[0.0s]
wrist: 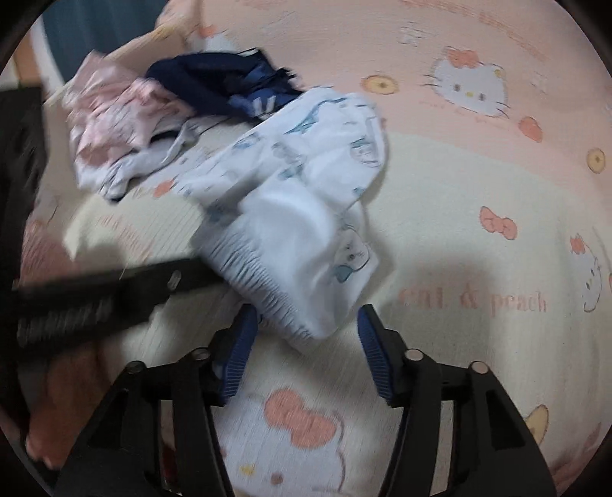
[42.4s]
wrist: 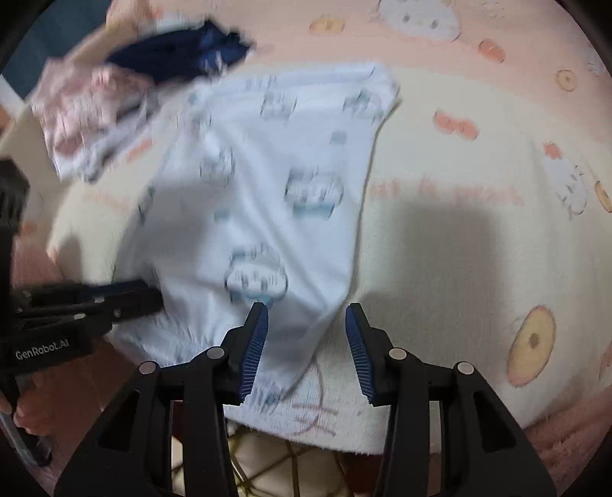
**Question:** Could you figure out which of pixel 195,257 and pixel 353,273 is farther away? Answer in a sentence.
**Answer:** Given pixel 195,257 and pixel 353,273, the farther one from the lens is pixel 195,257.

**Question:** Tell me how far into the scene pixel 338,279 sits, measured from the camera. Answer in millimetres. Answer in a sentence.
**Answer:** From the viewpoint of this photo, pixel 338,279 is 126mm away.

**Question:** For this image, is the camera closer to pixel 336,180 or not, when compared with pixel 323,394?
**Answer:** No.

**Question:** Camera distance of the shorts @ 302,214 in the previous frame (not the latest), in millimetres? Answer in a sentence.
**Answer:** From the lens, the shorts @ 302,214 in the previous frame (not the latest) is about 123mm away.

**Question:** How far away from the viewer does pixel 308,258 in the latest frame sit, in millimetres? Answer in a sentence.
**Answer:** In camera coordinates, pixel 308,258 in the latest frame has a depth of 133mm.

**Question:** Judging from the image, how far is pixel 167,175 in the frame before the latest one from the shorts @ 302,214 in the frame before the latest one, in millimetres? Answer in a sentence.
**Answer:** A straight line from pixel 167,175 in the frame before the latest one to the shorts @ 302,214 in the frame before the latest one would be 252mm long.

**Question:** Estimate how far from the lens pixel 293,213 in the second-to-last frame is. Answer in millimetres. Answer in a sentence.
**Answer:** Pixel 293,213 in the second-to-last frame sits 124mm from the camera.

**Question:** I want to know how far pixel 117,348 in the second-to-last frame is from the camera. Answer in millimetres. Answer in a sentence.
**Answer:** The distance between the lens and pixel 117,348 in the second-to-last frame is 143mm.

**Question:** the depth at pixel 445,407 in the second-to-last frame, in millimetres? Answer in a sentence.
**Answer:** The picture puts pixel 445,407 in the second-to-last frame at a depth of 104mm.

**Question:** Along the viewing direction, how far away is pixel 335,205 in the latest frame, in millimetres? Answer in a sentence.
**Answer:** Pixel 335,205 in the latest frame lies at roughly 143mm from the camera.

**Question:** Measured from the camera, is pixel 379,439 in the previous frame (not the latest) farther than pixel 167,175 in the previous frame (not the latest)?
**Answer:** No.

